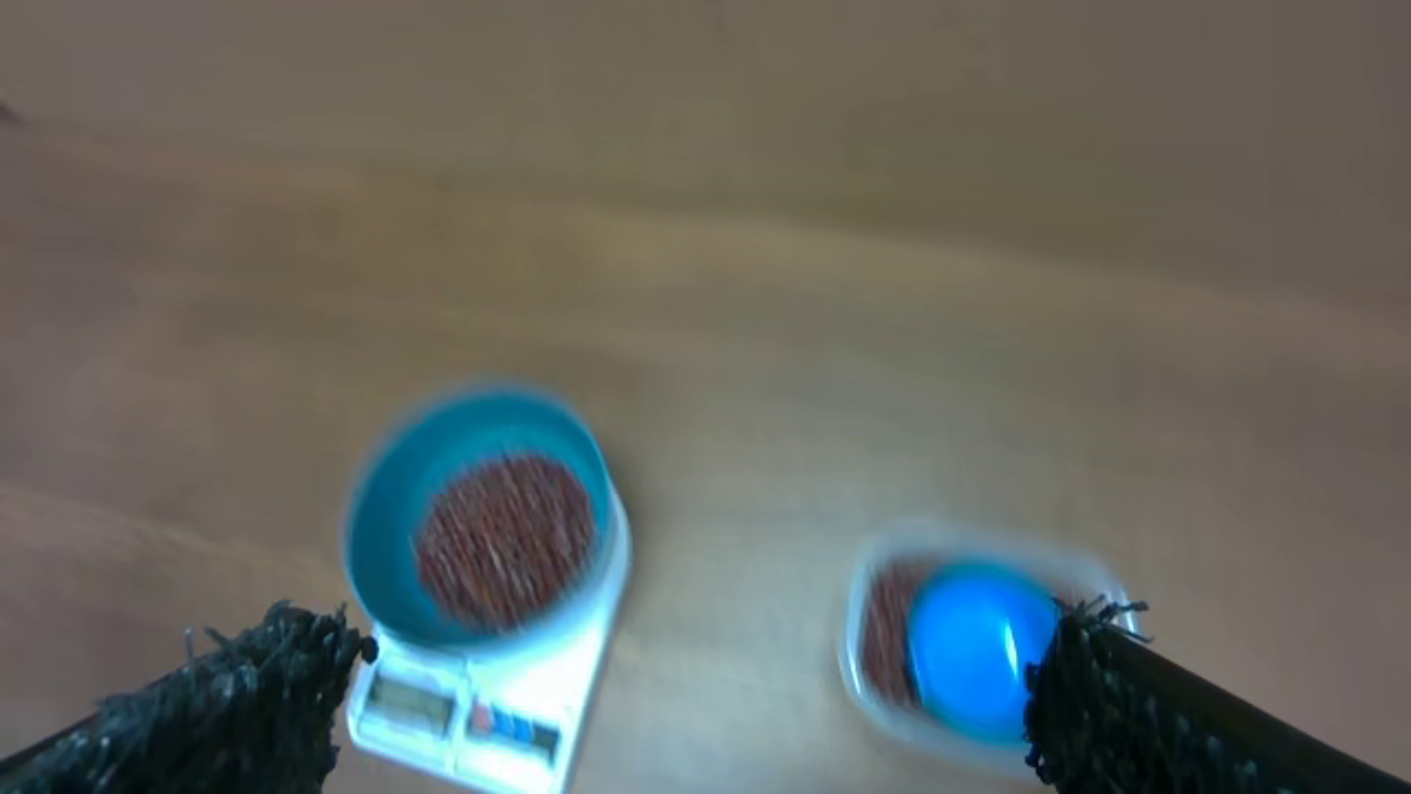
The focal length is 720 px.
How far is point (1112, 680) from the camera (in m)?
0.08
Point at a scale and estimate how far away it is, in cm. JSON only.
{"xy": [472, 709], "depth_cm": 46.1}
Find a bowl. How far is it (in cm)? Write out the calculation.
Pixel: (488, 422)
Opposite edges: (347, 518), (611, 518)
Size in pixels = 611 - 347 = 264 px
Real size ≈ 16.4 cm
Distance = focal length * real size / size in pixels = 720 * 16.4 / 264 = 44.7 cm
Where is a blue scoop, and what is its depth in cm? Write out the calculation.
Pixel: (982, 627)
Opposite edges: (951, 724), (999, 568)
Size in pixels = sqrt((999 - 951)^2 + (724 - 568)^2) = 163 px
Real size ≈ 9.6 cm
Distance = focal length * real size / size in pixels = 720 * 9.6 / 163 = 42.4 cm
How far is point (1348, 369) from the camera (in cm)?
51.8
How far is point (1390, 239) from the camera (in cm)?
49.9
